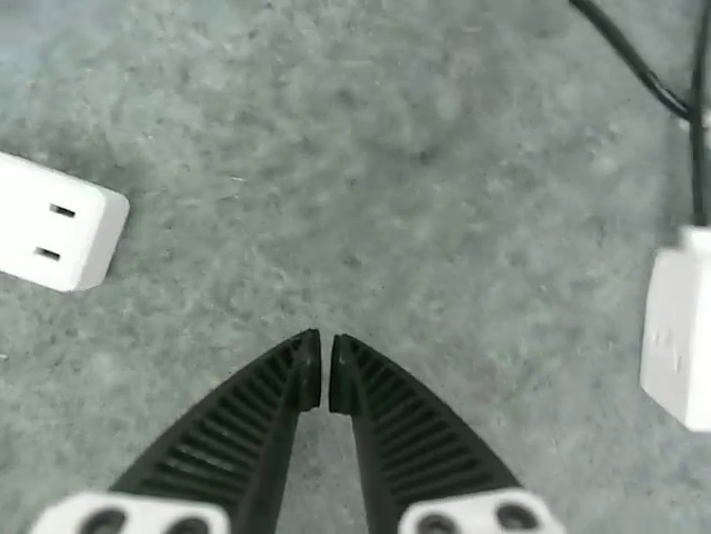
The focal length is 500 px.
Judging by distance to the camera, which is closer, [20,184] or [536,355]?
[20,184]

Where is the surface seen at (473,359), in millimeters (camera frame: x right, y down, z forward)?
(39, 31, 160)

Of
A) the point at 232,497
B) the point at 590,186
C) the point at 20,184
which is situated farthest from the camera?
the point at 590,186

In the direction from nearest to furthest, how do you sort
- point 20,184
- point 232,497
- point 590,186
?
point 232,497
point 20,184
point 590,186

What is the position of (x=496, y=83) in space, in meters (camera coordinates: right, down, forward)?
(0.045, -0.055, 0.156)

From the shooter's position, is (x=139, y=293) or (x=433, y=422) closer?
(x=433, y=422)

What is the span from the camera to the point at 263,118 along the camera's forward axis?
153 millimetres

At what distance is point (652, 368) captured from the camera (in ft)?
0.507

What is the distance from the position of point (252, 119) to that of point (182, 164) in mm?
25

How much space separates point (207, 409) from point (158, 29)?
11.4 centimetres

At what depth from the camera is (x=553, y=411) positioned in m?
0.163

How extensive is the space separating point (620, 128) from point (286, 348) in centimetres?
12.4

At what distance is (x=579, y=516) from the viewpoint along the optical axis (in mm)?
166

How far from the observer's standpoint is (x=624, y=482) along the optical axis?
0.166 metres

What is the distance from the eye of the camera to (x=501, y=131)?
0.515 feet

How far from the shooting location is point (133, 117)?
0.496ft

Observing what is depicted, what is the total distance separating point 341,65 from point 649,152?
3.96 inches

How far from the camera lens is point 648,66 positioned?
159 millimetres

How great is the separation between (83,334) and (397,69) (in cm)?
12.4

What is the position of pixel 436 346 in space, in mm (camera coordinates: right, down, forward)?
(27, 27, 159)

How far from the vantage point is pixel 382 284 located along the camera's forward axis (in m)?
0.157

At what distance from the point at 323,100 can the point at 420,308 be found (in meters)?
0.071
